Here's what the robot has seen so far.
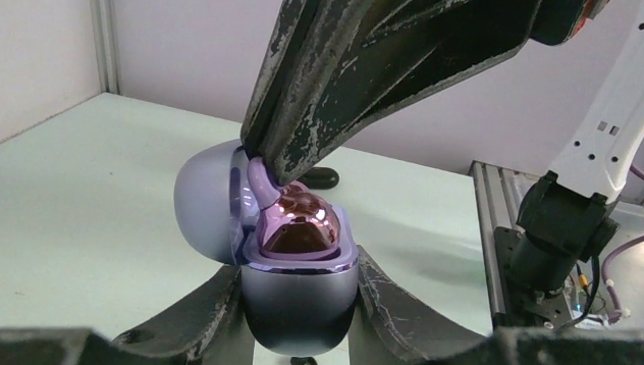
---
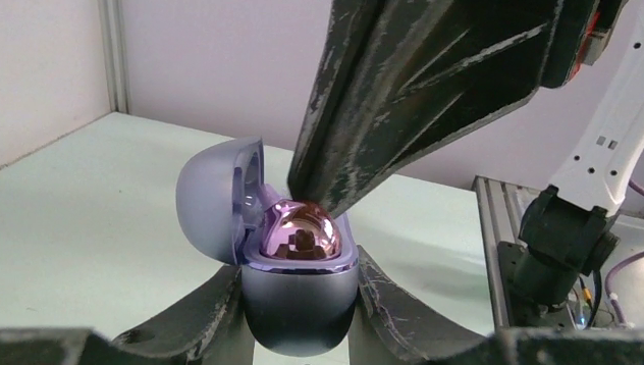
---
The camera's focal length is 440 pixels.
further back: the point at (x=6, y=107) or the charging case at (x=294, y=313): The point at (x=6, y=107)
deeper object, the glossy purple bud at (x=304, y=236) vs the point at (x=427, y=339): The glossy purple bud at (x=304, y=236)
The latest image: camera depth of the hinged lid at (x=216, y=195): 9.4 cm
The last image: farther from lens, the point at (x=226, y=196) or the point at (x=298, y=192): The point at (x=298, y=192)
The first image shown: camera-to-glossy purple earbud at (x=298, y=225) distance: 9.7 cm
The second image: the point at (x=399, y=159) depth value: 12.5 cm
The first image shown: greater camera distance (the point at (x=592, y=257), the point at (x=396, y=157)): The point at (x=396, y=157)
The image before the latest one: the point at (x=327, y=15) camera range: 8.7 cm
